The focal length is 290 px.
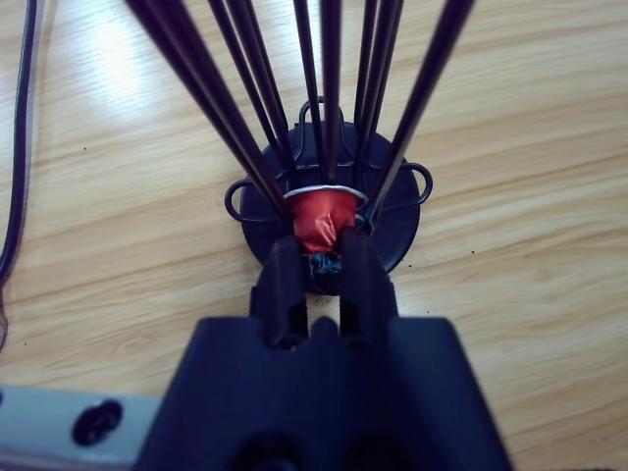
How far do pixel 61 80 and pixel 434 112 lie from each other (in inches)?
10.61

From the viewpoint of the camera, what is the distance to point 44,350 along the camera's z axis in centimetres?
17.6

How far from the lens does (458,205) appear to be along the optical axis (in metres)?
0.186

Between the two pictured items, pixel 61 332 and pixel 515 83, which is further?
pixel 515 83

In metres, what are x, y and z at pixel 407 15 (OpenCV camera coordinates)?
(0.063, -0.171, 0.210)

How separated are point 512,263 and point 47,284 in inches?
11.56

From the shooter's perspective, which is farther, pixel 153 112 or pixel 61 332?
pixel 153 112

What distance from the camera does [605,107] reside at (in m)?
0.196

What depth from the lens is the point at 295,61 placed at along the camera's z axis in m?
0.205

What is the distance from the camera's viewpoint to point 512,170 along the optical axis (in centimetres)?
18.9

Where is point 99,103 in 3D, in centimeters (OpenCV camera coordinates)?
(-15.7, -10.3, 20.3)

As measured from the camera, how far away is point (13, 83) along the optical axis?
8.19 inches

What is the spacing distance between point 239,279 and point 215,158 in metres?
0.083

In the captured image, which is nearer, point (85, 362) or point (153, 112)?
point (85, 362)

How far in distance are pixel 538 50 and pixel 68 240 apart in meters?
0.349

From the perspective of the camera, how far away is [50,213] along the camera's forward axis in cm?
19.0

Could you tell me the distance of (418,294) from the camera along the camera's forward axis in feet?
0.582
